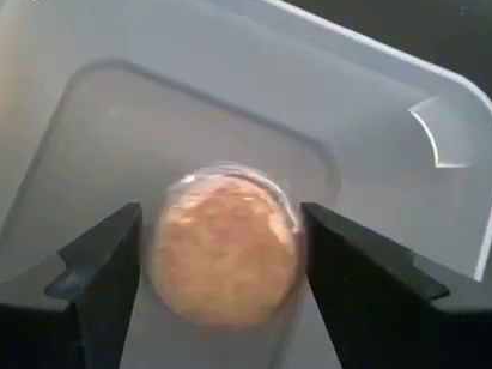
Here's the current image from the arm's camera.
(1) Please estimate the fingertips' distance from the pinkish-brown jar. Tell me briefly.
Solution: About 2.7cm straight-line.
